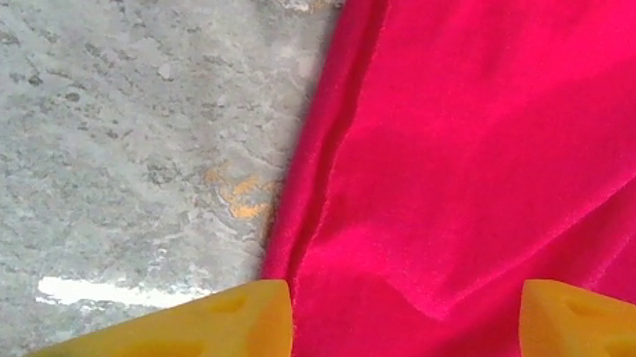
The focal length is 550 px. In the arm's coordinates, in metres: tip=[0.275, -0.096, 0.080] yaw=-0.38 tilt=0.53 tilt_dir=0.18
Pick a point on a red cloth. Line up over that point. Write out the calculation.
Red cloth: pixel (577, 90)
Where the gripper would land: (303, 199)
Gap right in the image ≈ 0.098 m
Gap up in the image ≈ 0.023 m
Image right, in the arm's axes = (cos(yaw), sin(yaw)) = (cos(-0.38), sin(-0.38)) = (0.929, -0.371)
Image up, in the arm's axes = (-sin(yaw), cos(yaw)) = (0.371, 0.929)
Move = gap right × image right + gap up × image up = 0.098 × (0.929, -0.371) + 0.023 × (0.371, 0.929) = (0.100, -0.015) m
Goal = tip + move = (0.275, -0.096) + (0.100, -0.015) = (0.375, -0.111) m
Length of the move = √(0.100² + (-0.015)²) = 0.101 m
Lined up before moving (within 0.02 m)? 0.101 ≥ 0.02, so no
